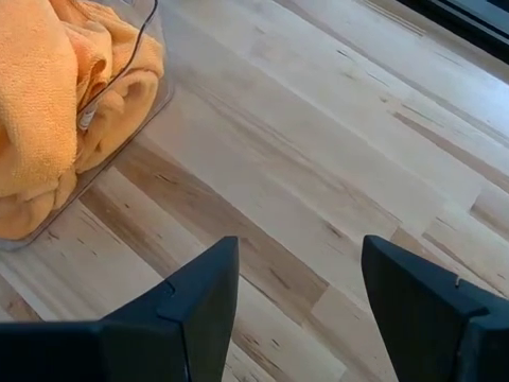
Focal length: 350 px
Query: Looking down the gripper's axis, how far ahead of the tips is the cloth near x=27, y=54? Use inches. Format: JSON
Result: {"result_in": 5.6}
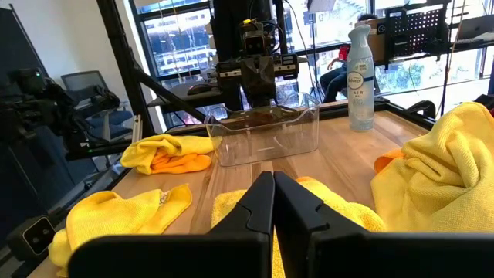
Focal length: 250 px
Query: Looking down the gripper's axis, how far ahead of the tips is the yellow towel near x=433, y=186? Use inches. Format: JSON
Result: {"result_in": 6.8}
